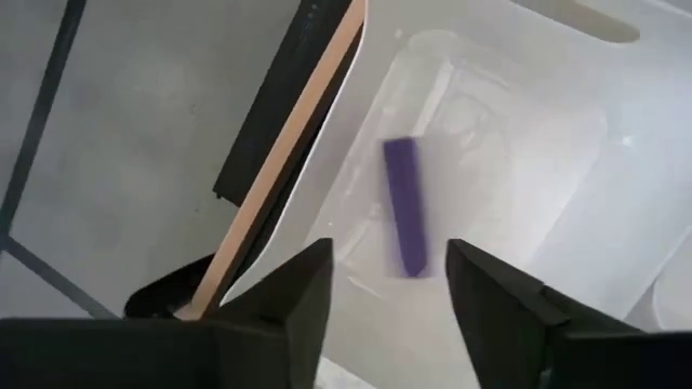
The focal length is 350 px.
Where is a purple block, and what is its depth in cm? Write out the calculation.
Position in the image: (400, 147)
Edges: (398, 138), (417, 275)
Span in pixels = √((417 − 398)² + (275 − 138)²) = 138 px
True span ≈ 8.3 cm
Depth = focal length × true span ÷ span in pixels = 350 × 8.3 ÷ 138 = 21.1 cm
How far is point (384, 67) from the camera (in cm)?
19.4
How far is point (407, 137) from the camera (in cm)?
20.5
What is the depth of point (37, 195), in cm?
122.3
